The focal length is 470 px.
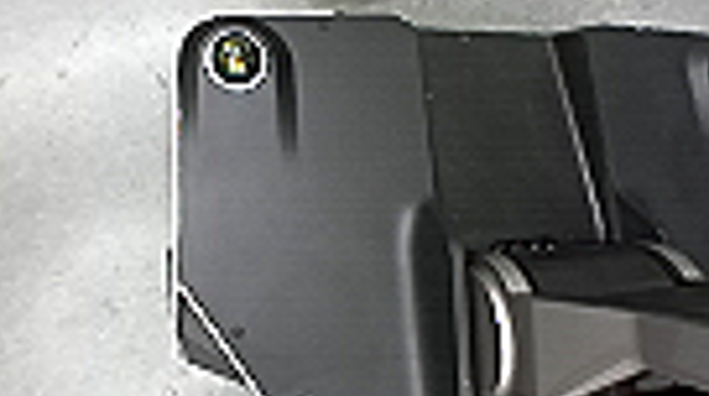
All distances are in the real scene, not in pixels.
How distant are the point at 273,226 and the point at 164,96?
40.0 cm

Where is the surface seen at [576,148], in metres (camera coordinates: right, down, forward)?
(0.244, -0.055, 0.512)

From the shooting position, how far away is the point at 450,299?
1.248ft

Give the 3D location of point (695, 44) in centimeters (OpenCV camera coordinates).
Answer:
(39.2, -17.7, 52.9)

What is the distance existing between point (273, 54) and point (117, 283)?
44.3 cm

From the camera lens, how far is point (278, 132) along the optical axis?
0.427 m

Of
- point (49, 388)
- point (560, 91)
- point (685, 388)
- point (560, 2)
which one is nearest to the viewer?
point (685, 388)

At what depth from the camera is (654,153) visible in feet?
1.615

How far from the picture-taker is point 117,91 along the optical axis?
69.8cm

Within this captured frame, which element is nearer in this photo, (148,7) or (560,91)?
(560,91)

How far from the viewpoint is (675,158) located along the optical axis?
0.495m

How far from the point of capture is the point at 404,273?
0.410m

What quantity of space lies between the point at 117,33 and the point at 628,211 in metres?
0.708

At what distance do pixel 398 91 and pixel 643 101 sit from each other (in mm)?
278

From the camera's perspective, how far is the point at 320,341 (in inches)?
15.46

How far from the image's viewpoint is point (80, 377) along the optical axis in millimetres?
668

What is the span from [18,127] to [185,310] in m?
0.467

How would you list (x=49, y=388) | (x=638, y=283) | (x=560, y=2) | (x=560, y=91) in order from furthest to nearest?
(x=560, y=2) → (x=49, y=388) → (x=560, y=91) → (x=638, y=283)

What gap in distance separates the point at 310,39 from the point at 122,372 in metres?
0.538

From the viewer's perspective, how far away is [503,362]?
33.7 cm

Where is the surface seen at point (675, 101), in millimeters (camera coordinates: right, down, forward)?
(355, -107, 511)

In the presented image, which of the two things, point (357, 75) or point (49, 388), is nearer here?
point (357, 75)

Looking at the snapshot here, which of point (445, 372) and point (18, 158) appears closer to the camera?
point (445, 372)
